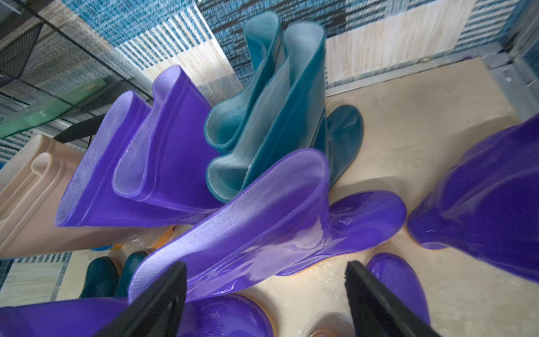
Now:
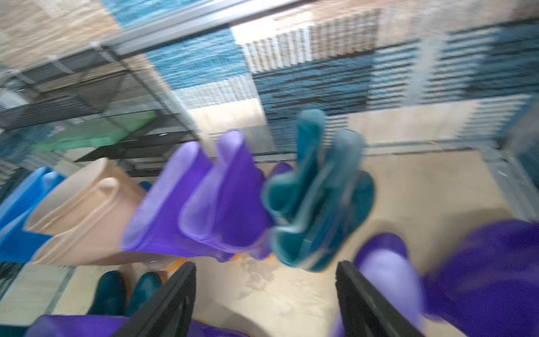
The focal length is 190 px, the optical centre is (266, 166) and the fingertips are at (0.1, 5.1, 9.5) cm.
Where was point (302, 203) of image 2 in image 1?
[248, 123]
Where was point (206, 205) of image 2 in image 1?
[142, 158]
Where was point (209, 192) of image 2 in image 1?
[145, 142]
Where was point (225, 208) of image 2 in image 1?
[170, 160]
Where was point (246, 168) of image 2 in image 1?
[196, 110]
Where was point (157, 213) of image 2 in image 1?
[92, 180]
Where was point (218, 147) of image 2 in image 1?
[155, 87]
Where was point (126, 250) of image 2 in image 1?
[61, 226]
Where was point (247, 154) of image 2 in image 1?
[194, 92]
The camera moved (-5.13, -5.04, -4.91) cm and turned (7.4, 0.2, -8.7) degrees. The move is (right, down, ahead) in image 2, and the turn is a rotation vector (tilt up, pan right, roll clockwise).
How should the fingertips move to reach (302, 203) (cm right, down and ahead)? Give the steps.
In image 1: (248, 123)
Lens distortion: small, but non-square pixels can throw off triangulation
Depth ≈ 21.5 cm
Right of the camera ≈ 4.1 cm
Down from the camera ≈ 3.9 cm
Offset = (right, down, depth) − fingertips = (4.1, 3.9, 21.5) − (0.1, 5.1, 9.5) = (4.0, -1.2, 12.0) cm
Would closing now pinch that exact spot? no
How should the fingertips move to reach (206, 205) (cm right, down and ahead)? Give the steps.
In image 1: (142, 158)
Lens distortion: small
Without the rotation = (142, 158) rotated by (-7.4, -0.2, 8.7) degrees = (142, 164)
Disparity in x = 142 − 206 = -64 px
Pixels from centre = 142 − 266 = -124 px
Depth = (focal length × move right − pixels from centre × move ahead) ÷ disparity = (190 × (-5.13) − (-124) × (-4.91)) ÷ (-64) = (-974.7 − 608.84) ÷ (-64) = -1583.54 ÷ (-64) = 24.7 cm
Right of the camera ≈ -7.8 cm
Down from the camera ≈ 4.7 cm
Offset = (right, down, depth) − fingertips = (-7.8, 4.7, 24.7) − (0.1, 5.1, 9.5) = (-7.9, -0.4, 15.2) cm
Would closing now pinch that exact spot? no
